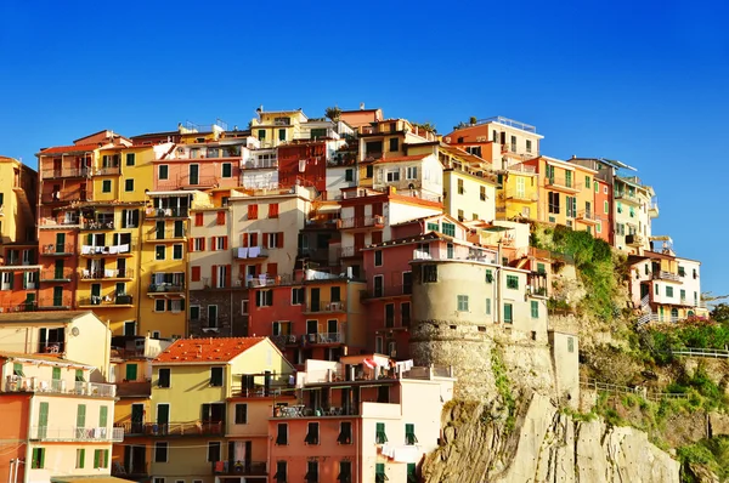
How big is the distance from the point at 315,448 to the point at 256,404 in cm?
616

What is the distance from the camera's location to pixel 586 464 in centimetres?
7994

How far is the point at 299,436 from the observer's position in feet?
245

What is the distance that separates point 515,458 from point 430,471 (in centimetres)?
555

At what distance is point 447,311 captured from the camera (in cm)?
7975

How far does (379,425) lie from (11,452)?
20190 millimetres

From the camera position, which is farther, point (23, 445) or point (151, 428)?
point (151, 428)

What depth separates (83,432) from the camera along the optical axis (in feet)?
235

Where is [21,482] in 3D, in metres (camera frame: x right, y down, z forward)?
(-17.89, 12.57, 66.81)

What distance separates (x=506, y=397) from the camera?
79188 millimetres

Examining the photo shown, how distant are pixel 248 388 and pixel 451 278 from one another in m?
14.3

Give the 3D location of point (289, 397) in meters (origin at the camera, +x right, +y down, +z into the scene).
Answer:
(-4.53, 9.46, 77.69)

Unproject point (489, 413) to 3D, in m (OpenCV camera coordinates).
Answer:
(7.55, 10.43, 77.75)

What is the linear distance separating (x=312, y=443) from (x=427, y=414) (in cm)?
705

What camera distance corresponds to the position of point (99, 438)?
7294 cm

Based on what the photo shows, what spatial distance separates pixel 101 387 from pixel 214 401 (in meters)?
7.70

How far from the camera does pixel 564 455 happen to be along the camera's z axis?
79125mm

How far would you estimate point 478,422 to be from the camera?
76.9 metres

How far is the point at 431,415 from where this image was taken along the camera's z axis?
2990 inches

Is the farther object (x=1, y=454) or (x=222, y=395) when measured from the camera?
(x=222, y=395)
